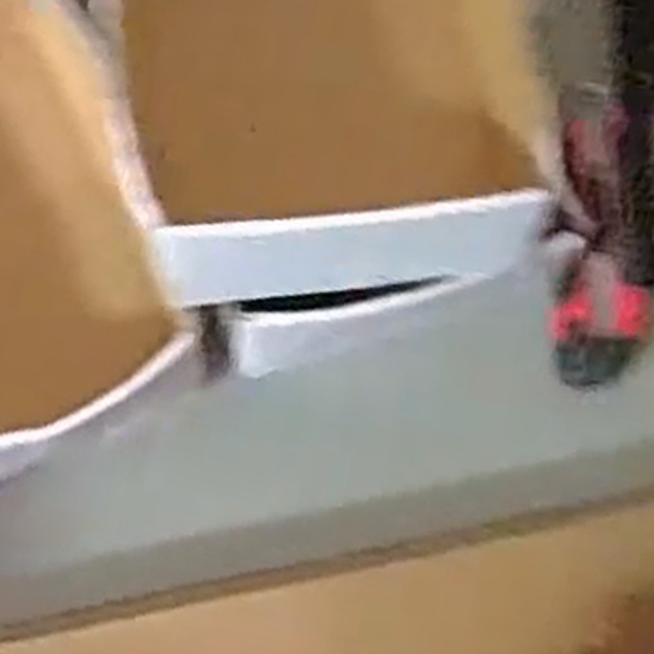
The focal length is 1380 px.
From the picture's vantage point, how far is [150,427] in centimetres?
62.9

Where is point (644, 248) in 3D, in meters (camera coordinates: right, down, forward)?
(0.146, -0.037, 0.645)

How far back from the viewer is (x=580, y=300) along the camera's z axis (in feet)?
2.074

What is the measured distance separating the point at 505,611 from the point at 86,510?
0.635 ft

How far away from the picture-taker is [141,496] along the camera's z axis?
63.0 cm

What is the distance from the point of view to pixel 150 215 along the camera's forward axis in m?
0.521

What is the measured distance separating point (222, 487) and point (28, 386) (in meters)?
0.103

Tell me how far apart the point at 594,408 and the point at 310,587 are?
152mm

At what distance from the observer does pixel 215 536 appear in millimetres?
636

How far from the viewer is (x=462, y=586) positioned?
63.4 centimetres

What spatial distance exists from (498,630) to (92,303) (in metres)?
0.240

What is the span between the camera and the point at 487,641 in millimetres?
629

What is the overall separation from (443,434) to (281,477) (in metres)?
0.077

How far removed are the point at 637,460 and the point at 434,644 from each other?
12.3 centimetres

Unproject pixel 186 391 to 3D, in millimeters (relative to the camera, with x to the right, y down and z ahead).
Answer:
(-64, 29, 630)

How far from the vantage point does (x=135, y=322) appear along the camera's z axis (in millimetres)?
652

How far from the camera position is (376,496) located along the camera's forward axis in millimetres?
639

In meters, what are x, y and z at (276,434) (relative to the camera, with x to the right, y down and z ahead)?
(-0.024, 0.049, 0.636)
